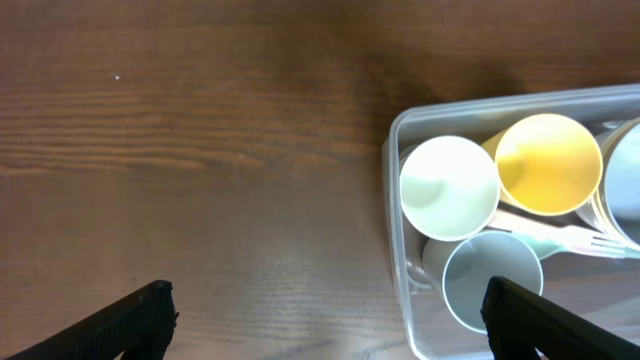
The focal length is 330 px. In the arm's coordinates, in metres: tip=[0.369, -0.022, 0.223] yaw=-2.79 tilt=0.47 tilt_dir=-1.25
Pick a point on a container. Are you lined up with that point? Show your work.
Container: pixel (592, 284)
Where the gripper would land: (317, 218)
Error right in the picture ≈ 0.284 m
Error up in the picture ≈ -0.067 m
Picture right, in the arm's axes = (cos(yaw), sin(yaw)) = (cos(-2.79), sin(-2.79)) = (-0.939, -0.344)
Picture up, in the arm's axes = (-sin(yaw), cos(yaw)) = (0.344, -0.939)
Move = error right × picture right + error up × picture up = 0.284 × (-0.939, -0.344) + (-0.067) × (0.344, -0.939) = (-0.290, -0.035) m
Target = tip + move = (0.369, -0.022) + (-0.290, -0.035) = (0.079, -0.057) m
Distance to move = √((-0.290)² + (-0.035)²) = 0.292 m
Lined up (within 0.02 m)? 0.292 ≥ 0.02, so no
